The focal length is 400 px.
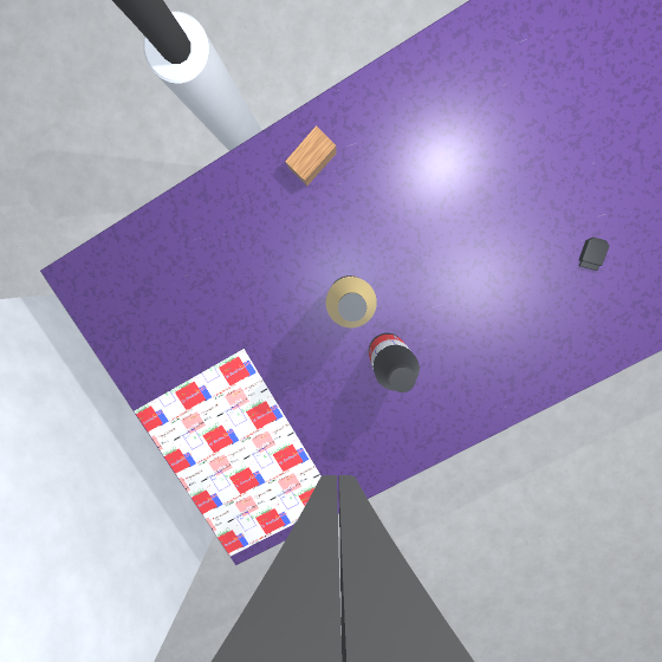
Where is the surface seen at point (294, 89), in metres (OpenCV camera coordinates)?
(-0.130, -0.874, 1.436)

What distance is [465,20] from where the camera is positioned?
0.543 m

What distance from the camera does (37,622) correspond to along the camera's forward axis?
47.3 cm

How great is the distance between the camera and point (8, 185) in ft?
4.971

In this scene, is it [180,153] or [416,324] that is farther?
[180,153]

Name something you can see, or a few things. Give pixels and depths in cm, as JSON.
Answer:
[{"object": "block", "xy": [311, 155], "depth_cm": 53.9}, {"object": "bottle", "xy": [351, 302], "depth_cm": 41.3}, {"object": "plug", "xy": [594, 253], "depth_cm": 57.5}]

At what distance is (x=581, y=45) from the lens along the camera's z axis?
21.40 inches

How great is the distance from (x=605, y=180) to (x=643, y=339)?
0.246m

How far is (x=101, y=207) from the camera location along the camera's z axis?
151.9 cm

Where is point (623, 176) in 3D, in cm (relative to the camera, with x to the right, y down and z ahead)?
(41.9, -22.1, 56.8)

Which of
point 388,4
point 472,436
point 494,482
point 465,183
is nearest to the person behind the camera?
point 465,183

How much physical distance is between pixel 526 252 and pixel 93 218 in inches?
61.26

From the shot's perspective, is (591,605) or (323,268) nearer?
(323,268)

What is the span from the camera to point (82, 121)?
1472 mm

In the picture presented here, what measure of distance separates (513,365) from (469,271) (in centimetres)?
16.3

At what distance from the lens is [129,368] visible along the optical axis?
632mm

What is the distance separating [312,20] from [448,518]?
1.988 metres

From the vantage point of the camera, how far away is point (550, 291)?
0.596 metres
